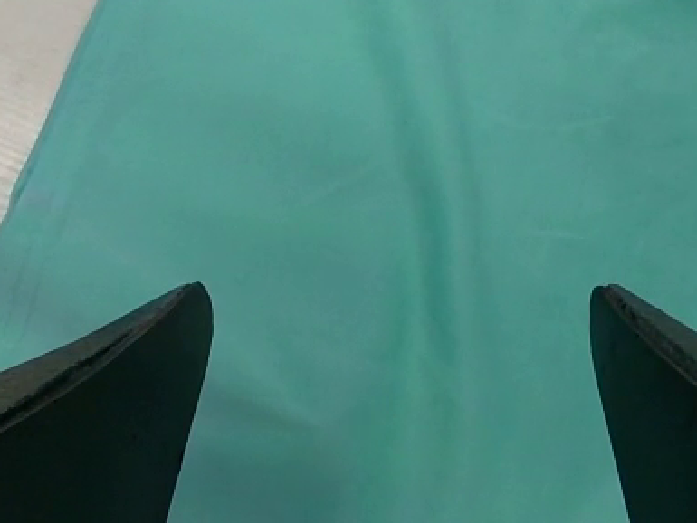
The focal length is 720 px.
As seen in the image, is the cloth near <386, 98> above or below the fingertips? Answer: above
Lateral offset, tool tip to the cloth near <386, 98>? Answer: 0.015 meters left
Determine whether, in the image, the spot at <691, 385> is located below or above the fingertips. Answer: below
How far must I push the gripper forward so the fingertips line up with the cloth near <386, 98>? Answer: ~0.165 meters
